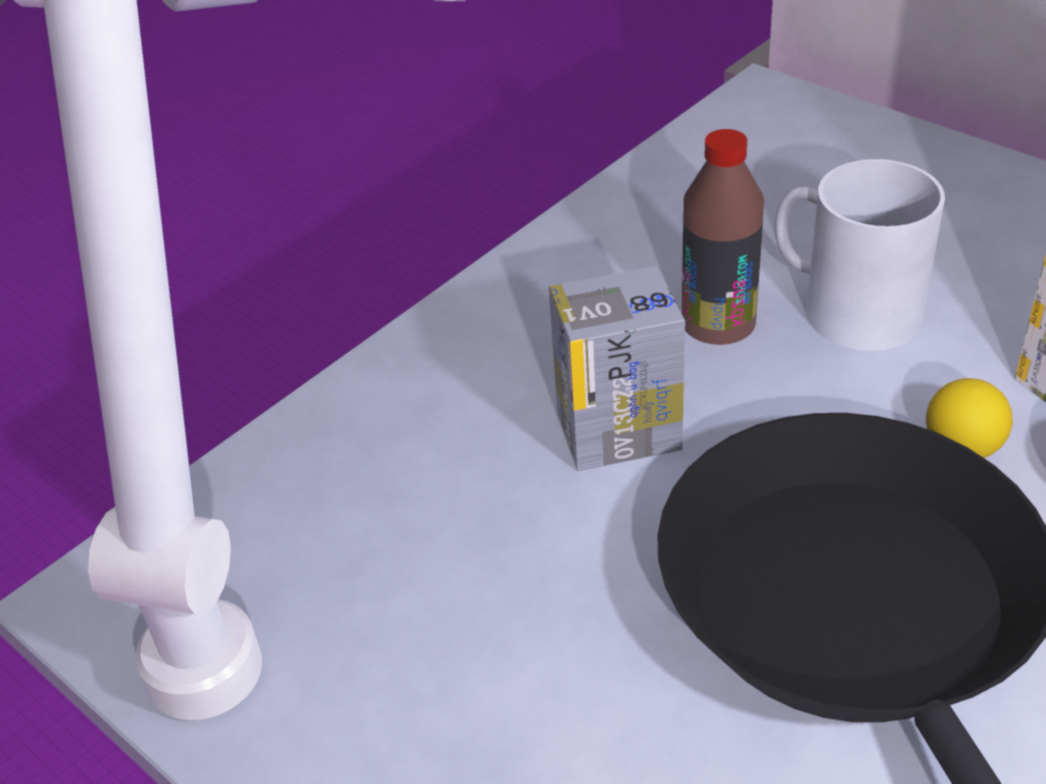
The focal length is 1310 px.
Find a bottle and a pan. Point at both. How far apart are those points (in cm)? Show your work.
Bottle: pixel (722, 243), depth ≈ 95.5 cm
Pan: pixel (859, 571), depth ≈ 84.2 cm
Difference across the image ≈ 23.5 cm
Depth difference = 95.5 − 84.2 = 11.3 cm
Distance = √(difference across the image² + depth difference²) = √(23.5² + 11.3²) = 26.1 cm
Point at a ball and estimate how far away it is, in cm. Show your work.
Position in the image: (971, 415)
Edges: (934, 393), (1010, 432)
Apparent span = √((1010 − 934)² + (432 − 393)²) = 85 px
Real span ≈ 5.5 cm
Distance from the camera = focal length × real span ÷ apparent span = 1310 × 5.5 ÷ 85 = 84.8 cm
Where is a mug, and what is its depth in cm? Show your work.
Position in the image: (865, 260)
Edges: (836, 343), (868, 159)
Apparent span = √((868 − 836)² + (343 − 159)²) = 187 px
Real span ≈ 14.1 cm
Distance from the camera = focal length × real span ÷ apparent span = 1310 × 14.1 ÷ 187 = 98.8 cm
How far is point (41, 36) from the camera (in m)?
3.359
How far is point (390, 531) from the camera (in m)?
0.900
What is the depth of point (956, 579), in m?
0.832
